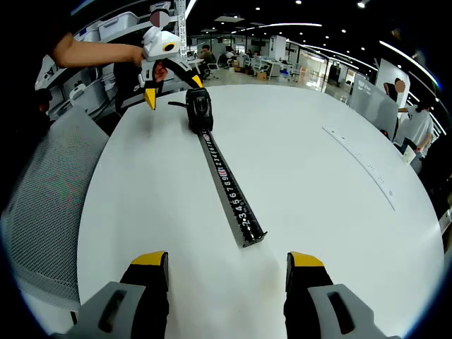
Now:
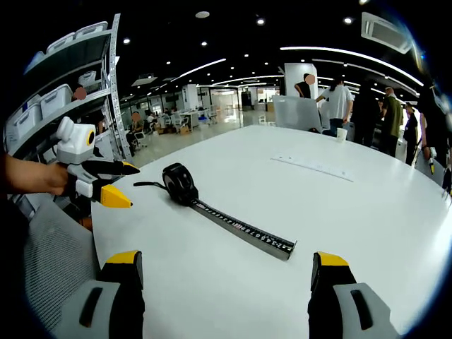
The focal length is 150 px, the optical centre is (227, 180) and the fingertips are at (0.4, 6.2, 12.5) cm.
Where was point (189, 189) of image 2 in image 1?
[203, 116]
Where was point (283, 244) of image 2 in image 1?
[251, 225]
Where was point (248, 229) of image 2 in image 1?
[229, 183]
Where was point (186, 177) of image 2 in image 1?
[201, 102]
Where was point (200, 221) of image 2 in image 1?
[196, 151]
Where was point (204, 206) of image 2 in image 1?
[209, 139]
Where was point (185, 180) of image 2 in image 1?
[199, 104]
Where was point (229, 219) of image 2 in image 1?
[220, 161]
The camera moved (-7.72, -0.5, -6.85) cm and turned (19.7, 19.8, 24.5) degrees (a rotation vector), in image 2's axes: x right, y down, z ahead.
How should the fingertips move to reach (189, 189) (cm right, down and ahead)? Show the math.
Match in image 1: (203, 116)
Lens distortion: small
With the camera's turn undone = (203, 116) rotated by (-19.7, -19.8, -24.5) degrees = (133, 193)
Parallax in x = 133 − 189 = -56 px
Pixels from centre = 133 − 227 = -94 px
Depth = (focal length × move right − pixels from centre × move ahead) / parallax = (150 × (-7.72) − (-94) × (-6.85)) / (-56) = (-1158 − 643.9) / (-56) = -1801.9 / (-56) = 32.2 cm
Right of the camera ≈ -8.4 cm
Down from the camera ≈ 2.1 cm
From the fingertips = (right, down, depth) − fingertips = (-8.4, 2.1, 32.2) − (0.4, 6.2, 12.5) = (-8.8, -4.1, 19.7) cm
Is that point where the fingertips would close? no
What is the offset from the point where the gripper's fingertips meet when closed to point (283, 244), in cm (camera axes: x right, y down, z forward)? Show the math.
Match in image 1: (251, 225)
Lens distortion: too large to triangulate
Estimated depth ≈ 19.6 cm
Right of the camera ≈ 8.2 cm
Down from the camera ≈ 9.5 cm
From the fingertips = (right, down, depth) − fingertips = (8.2, 9.5, 19.6) − (0.4, 6.2, 12.5) = (7.8, 3.3, 7.1) cm
Is that point where the fingertips would close? no
